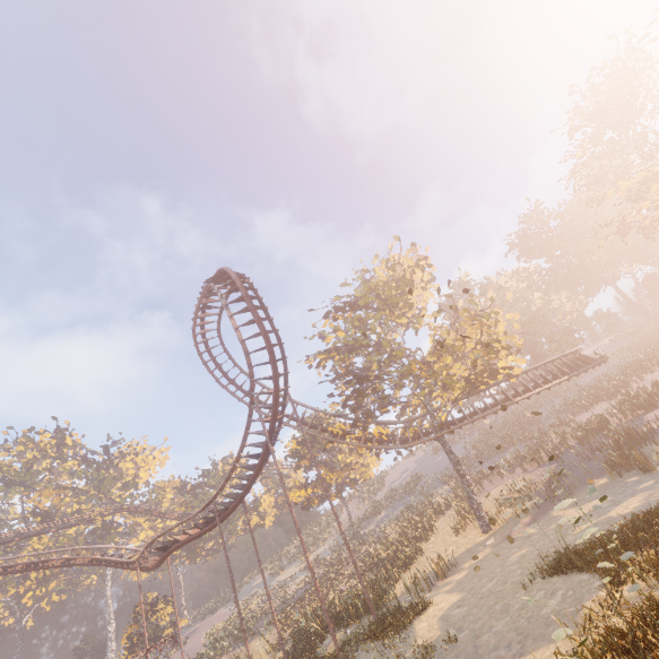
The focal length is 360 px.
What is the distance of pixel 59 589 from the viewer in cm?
5672

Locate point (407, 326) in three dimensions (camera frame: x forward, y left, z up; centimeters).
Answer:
(2873, -627, 27)

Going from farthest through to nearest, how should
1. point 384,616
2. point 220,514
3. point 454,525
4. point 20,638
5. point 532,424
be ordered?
point 20,638
point 532,424
point 454,525
point 220,514
point 384,616

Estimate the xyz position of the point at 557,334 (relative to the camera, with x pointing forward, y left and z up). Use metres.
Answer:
(50.60, -32.45, -0.65)

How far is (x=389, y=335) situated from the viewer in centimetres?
1550

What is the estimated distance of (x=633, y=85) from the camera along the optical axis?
3407cm

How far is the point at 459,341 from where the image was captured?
22921mm

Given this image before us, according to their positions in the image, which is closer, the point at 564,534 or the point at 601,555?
the point at 601,555

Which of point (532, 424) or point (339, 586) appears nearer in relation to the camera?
point (339, 586)

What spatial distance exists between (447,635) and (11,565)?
38.1 m

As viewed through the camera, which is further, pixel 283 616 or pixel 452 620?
pixel 283 616

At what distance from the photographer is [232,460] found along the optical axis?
63035 millimetres

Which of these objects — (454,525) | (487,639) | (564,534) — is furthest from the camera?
(454,525)

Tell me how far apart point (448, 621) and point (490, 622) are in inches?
96.1

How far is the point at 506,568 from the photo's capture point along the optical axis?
48.3 ft

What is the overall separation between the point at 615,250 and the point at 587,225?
14434mm

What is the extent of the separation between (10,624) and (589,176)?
11384 cm

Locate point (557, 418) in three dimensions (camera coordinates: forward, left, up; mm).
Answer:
(37647, -24027, -9382)

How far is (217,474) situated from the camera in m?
60.0

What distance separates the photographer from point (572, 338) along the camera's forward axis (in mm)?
49031

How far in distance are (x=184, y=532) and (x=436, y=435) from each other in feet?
62.0

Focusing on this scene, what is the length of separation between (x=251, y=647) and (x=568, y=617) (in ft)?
108

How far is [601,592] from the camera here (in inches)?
334
